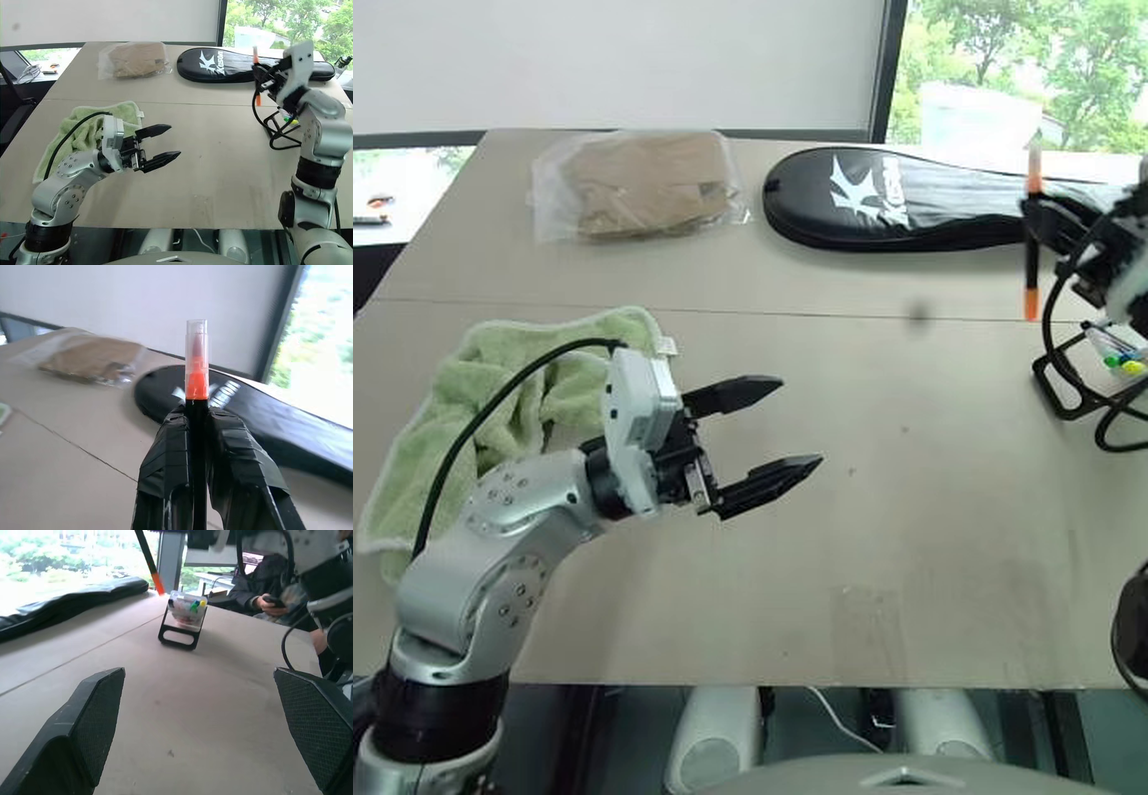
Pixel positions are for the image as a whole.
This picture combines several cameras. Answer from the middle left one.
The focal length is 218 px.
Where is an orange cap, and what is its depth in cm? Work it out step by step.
Position in the image: (197, 370)
Endpoints: (196, 320), (196, 399)
Size in pixels = 399 - 320 = 79 px
True size ≈ 3.6 cm
Depth = focal length × true size / size in pixels = 218 × 3.6 / 79 = 9.9 cm
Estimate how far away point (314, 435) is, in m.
0.300
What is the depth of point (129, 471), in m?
0.272
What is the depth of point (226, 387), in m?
0.397
